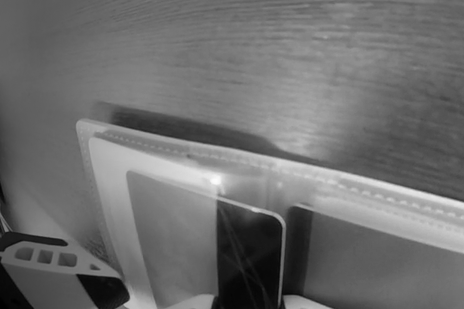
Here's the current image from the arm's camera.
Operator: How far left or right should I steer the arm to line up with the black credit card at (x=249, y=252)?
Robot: left 4 mm
